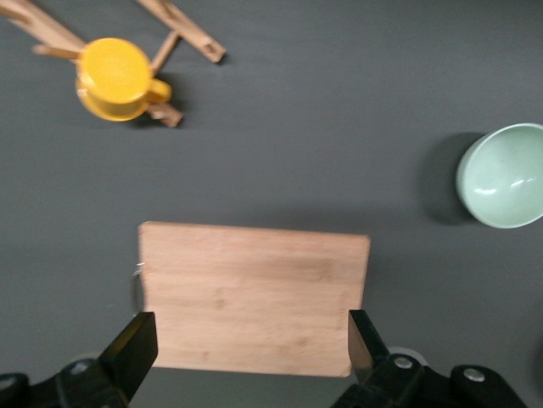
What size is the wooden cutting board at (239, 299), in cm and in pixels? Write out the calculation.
Real size ≈ 32.9 cm
Edges: (144, 293), (360, 307)
Size in pixels = √((360 - 144)² + (307 - 293)²) = 216 px
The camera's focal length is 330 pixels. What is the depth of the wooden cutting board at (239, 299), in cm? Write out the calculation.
Distance from the camera = focal length × real size / size in pixels = 330 × 32.9 / 216 = 50.3 cm
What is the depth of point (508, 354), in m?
0.541
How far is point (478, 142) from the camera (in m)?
0.419
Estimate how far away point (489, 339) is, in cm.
53.4
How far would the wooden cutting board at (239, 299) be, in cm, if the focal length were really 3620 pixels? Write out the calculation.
Distance from the camera = focal length × real size / size in pixels = 3620 × 32.9 / 216 = 551.4 cm
